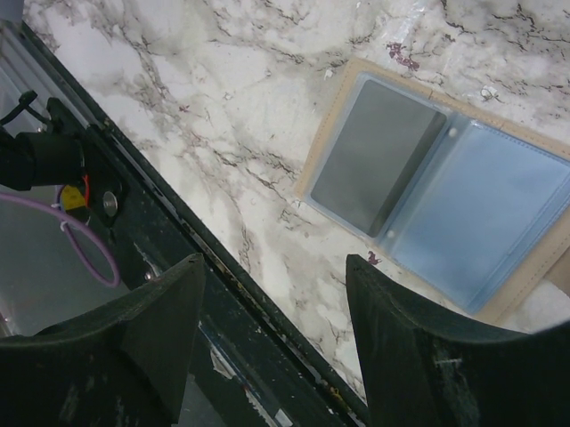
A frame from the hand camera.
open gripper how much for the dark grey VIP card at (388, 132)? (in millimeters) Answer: 52 millimeters.
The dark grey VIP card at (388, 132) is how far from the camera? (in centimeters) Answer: 20.9 centimeters.
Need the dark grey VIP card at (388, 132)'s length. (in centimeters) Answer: 8.4 centimeters.
